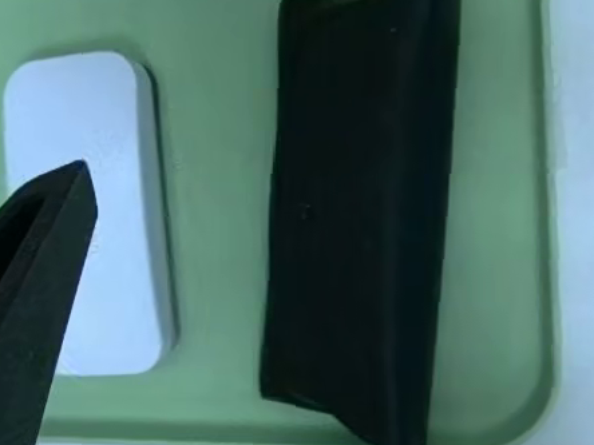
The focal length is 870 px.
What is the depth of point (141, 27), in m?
0.37
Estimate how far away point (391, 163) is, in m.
0.30
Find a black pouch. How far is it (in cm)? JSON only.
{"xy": [365, 35], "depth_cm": 30.7}
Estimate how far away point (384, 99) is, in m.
0.30
